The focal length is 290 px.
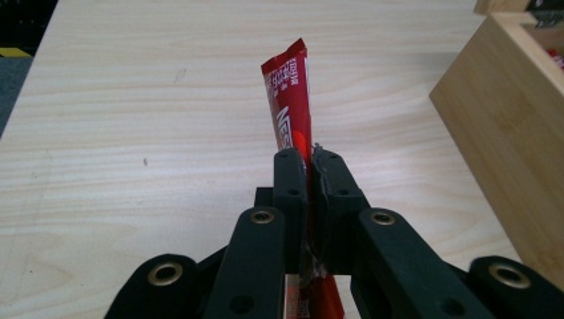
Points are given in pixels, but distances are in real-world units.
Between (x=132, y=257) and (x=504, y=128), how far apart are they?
232 millimetres

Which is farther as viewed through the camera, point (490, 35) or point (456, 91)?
point (456, 91)

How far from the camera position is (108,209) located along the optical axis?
167 millimetres

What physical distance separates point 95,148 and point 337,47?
0.214 metres

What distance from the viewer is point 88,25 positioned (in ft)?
0.820

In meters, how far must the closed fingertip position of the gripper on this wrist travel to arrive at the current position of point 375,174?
0.100

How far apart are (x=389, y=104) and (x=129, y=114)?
197mm

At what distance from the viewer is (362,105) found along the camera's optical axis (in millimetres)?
230

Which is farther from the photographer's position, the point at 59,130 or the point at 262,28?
the point at 262,28

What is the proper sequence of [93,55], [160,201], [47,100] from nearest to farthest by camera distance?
[160,201], [47,100], [93,55]

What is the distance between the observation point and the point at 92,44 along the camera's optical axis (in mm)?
238

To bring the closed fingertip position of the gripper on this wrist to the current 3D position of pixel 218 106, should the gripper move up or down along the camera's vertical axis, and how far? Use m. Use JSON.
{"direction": "up", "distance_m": 0.047}

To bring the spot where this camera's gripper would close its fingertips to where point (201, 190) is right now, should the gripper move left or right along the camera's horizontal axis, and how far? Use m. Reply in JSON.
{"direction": "left", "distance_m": 0.059}

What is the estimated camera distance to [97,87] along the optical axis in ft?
0.703

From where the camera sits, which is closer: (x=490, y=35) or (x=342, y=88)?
(x=490, y=35)

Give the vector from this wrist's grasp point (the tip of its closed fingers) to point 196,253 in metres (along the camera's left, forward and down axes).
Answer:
(0.057, 0.045, 0.044)

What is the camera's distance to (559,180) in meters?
0.151

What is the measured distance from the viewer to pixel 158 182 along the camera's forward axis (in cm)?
17.9

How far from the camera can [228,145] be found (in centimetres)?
19.8

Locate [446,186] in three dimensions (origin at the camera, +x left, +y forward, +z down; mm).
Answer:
(-113, 198, 19)

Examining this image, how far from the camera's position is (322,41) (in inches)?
10.58

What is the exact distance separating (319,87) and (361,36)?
87 millimetres

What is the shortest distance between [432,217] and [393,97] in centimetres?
10.4

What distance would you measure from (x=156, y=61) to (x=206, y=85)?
0.050 m

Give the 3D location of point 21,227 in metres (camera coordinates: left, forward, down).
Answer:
(0.142, 0.157, 0.037)

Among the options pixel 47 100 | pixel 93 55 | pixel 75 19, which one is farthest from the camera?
pixel 75 19

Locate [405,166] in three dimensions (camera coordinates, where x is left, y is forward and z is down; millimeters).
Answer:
(-86, 203, 5)
